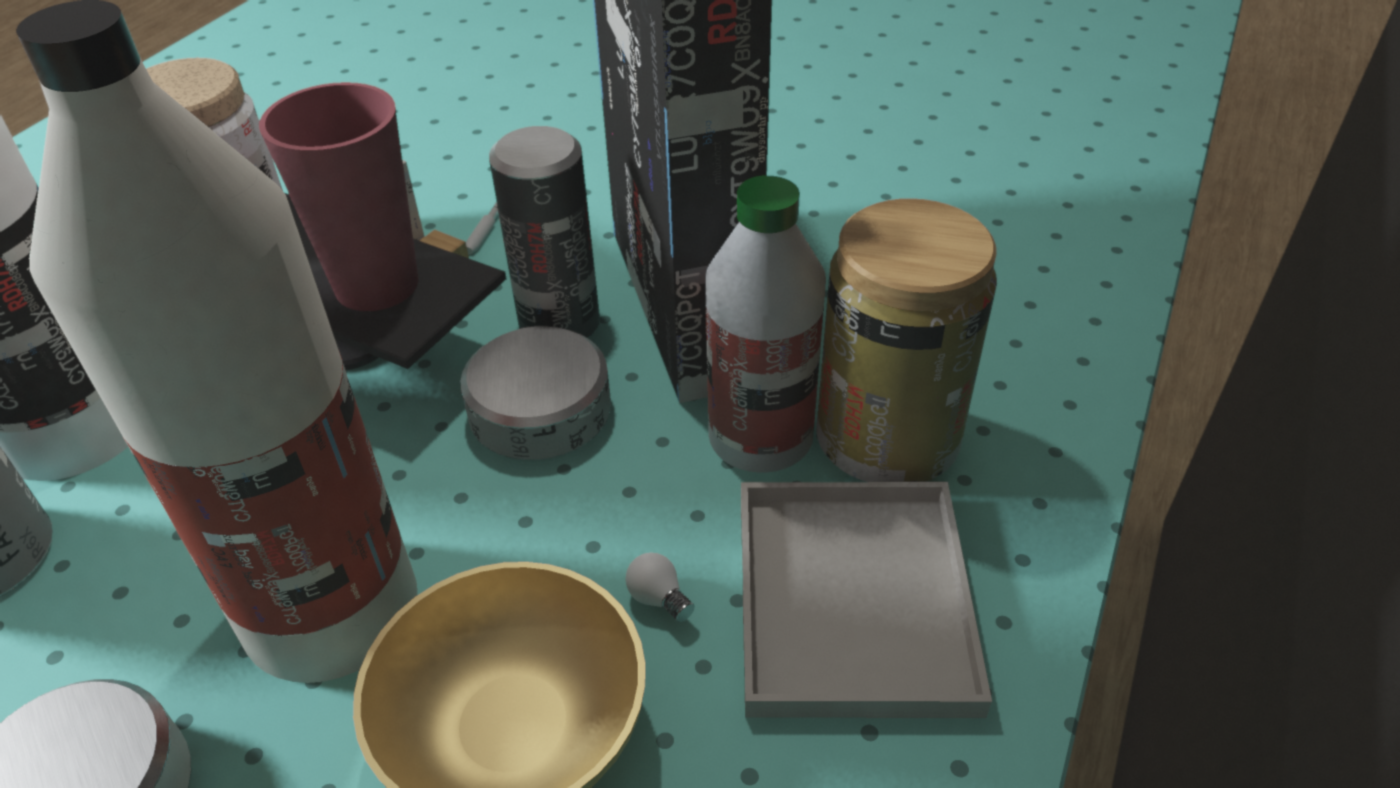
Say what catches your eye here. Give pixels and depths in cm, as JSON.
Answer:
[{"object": "can", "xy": [546, 228], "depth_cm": 61.5}, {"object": "cup", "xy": [348, 187], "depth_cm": 55.1}]

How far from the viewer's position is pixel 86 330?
1.190ft

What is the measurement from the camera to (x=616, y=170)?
698 mm

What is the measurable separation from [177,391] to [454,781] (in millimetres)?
209

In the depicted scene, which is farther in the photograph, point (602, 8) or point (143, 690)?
point (602, 8)

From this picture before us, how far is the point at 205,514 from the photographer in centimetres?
42.7

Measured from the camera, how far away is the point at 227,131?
1.987 ft

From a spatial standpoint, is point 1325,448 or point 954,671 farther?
point 1325,448

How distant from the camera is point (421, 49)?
0.99 metres

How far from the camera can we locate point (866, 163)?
834 millimetres

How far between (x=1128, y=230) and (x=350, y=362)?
54.2cm

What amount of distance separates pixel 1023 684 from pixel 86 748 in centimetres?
41.7

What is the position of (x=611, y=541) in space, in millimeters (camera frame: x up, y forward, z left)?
(-79, 573, 47)

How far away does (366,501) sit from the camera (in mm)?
474

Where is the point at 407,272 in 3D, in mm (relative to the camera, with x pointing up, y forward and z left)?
(70, 613, 168)

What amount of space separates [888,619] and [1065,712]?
0.09 m

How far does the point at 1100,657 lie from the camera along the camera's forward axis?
158.7 cm
